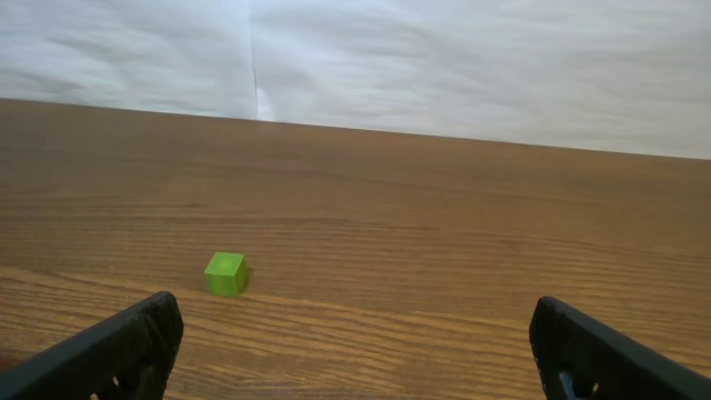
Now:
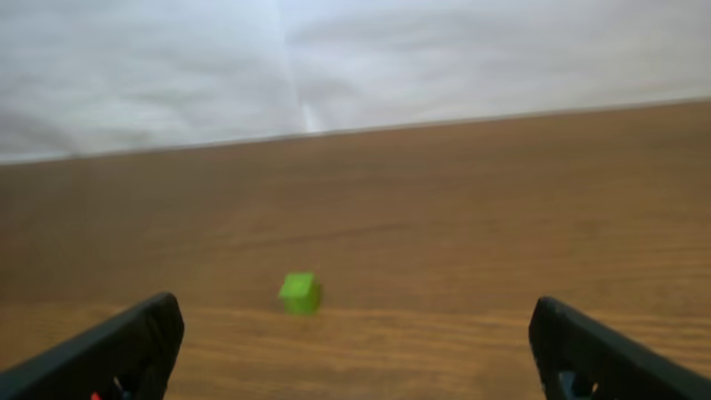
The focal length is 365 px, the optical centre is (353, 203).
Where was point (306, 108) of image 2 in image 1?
[260, 93]
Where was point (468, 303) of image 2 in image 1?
[396, 302]
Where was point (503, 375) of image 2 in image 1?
[421, 371]
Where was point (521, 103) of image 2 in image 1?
[467, 127]
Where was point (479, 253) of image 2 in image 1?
[412, 257]
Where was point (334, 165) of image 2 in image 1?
[282, 154]
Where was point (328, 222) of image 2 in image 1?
[267, 208]
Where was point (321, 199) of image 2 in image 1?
[263, 185]
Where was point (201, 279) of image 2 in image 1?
[117, 248]
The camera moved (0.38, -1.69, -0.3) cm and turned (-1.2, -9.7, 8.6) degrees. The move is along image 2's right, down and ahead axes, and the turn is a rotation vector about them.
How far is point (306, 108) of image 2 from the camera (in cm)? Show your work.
In image 1: (260, 93)
Lens distortion: small
Without the rotation = (260, 93) rotated by (1.2, 9.7, -8.6) degrees = (308, 98)
Disparity in y = 98 - 108 = -10 px
Pixels from centre = 98 - 203 = -105 px
Depth = (focal length × move down - pixels from centre × move ahead) / disparity = (365 × (-1.69) - (-105) × (-0.3)) / (-10) = (-616.85 - 31.5) / (-10) = -648.35 / (-10) = 64.8 cm
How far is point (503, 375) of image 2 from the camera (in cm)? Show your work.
In image 1: (421, 371)
Lens distortion: small
Without the rotation = (421, 371) rotated by (1.2, 9.7, -8.6) degrees = (512, 353)
Disparity in y = 353 - 375 = -22 px
Pixels from centre = 353 - 203 = 150 px
Depth = (focal length × move down - pixels from centre × move ahead) / disparity = (365 × (-1.69) - 150 × (-0.3)) / (-22) = (-616.85 - (-45)) / (-22) = -571.85 / (-22) = 26.0 cm
